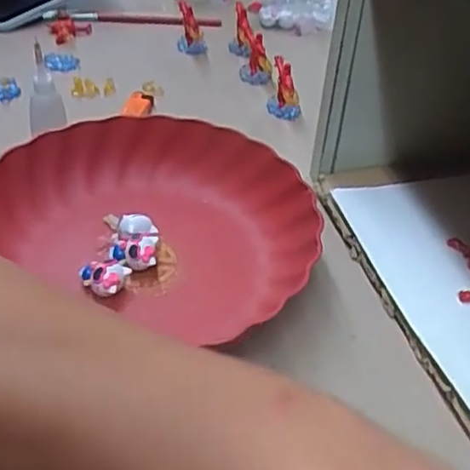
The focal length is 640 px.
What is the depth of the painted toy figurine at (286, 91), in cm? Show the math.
Edges: (288, 62), (280, 119)
Actual span: about 5.7 cm
Span in pixels = sqrt((288 - 280)^2 + (119 - 62)^2) = 58 px
Distance from the camera = focal length * actual span / span in pixels = 640 * 5.7 / 58 = 62.9 cm
